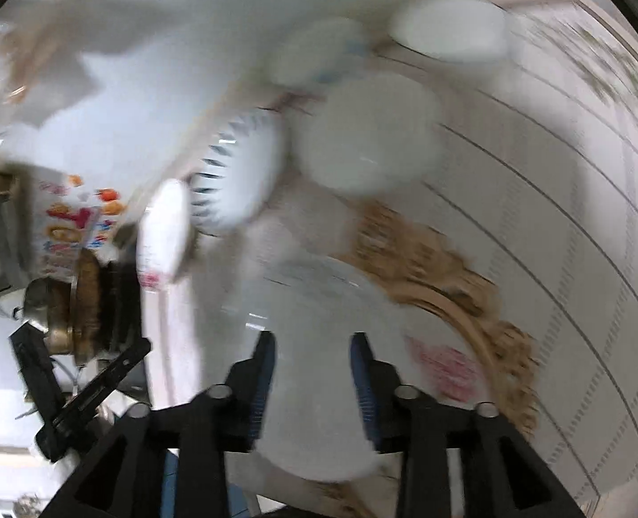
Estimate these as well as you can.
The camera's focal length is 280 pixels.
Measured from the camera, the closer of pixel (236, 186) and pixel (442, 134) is pixel (442, 134).
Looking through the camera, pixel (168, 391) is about 42.0 centimetres away.
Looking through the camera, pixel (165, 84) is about 30.1 centimetres away.
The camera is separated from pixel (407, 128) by 23.4 centimetres.
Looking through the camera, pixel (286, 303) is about 28.4 centimetres away.
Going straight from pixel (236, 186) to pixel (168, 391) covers 39.7 centimetres.
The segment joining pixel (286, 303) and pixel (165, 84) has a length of 36.8 centimetres.
